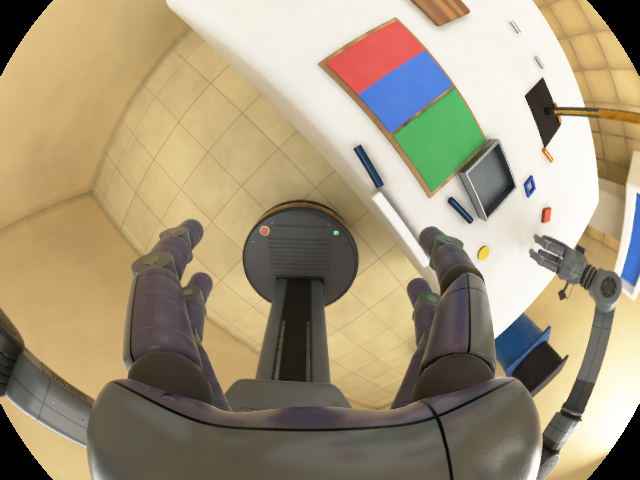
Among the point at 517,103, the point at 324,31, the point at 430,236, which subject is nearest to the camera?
the point at 430,236

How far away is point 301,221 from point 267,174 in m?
0.381

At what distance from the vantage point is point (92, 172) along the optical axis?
37.30 inches

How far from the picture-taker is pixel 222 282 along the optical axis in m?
1.383

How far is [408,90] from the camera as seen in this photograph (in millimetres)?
292

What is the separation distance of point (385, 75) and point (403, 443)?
0.418 meters

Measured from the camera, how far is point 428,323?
4.41 inches

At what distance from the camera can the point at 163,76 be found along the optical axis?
2.729 feet

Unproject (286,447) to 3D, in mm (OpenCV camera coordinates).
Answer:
(-4, 27, 18)

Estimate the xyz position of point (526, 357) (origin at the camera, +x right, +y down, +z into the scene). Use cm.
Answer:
(160.9, 91.6, 94.8)

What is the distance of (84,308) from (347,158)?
1530mm

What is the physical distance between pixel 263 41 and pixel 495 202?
0.570m

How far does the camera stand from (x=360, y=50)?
0.264 metres

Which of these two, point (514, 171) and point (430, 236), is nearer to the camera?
point (430, 236)

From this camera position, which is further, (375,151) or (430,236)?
(375,151)

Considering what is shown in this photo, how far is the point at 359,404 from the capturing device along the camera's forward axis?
2098mm

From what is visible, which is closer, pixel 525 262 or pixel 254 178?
pixel 525 262

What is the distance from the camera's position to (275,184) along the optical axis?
115.5cm

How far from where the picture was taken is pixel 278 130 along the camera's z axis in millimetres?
1043

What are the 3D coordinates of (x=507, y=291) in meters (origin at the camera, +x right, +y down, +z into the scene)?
(0.594, 0.163, 0.491)

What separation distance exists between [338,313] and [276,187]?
972mm

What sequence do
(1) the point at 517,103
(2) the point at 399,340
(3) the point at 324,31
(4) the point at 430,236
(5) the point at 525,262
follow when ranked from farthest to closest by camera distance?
(2) the point at 399,340 > (5) the point at 525,262 > (1) the point at 517,103 > (3) the point at 324,31 > (4) the point at 430,236

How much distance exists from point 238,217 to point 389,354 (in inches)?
67.80
